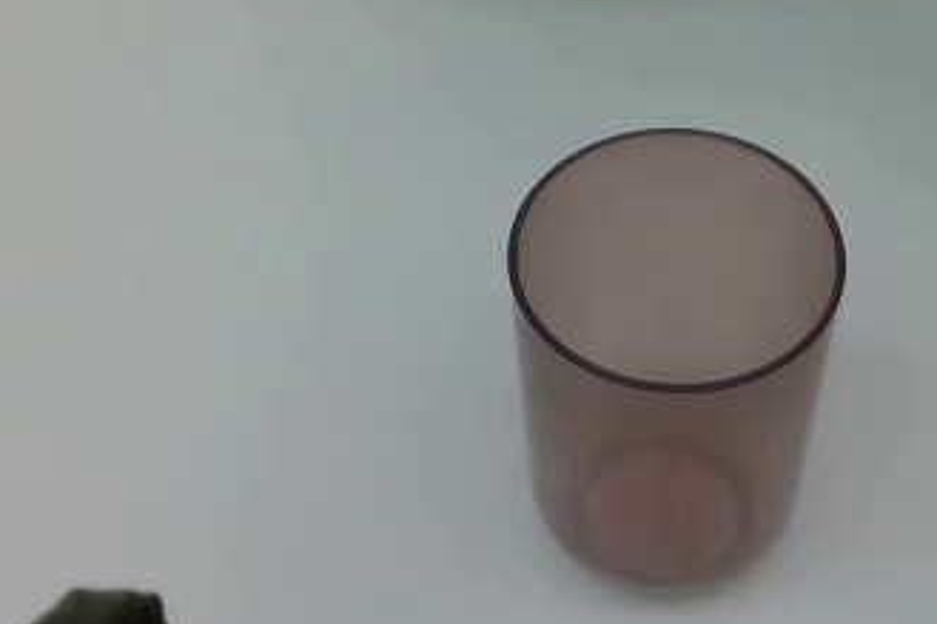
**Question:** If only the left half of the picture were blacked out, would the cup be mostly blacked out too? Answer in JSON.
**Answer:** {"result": "no"}

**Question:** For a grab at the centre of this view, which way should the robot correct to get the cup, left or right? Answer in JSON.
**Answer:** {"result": "right"}

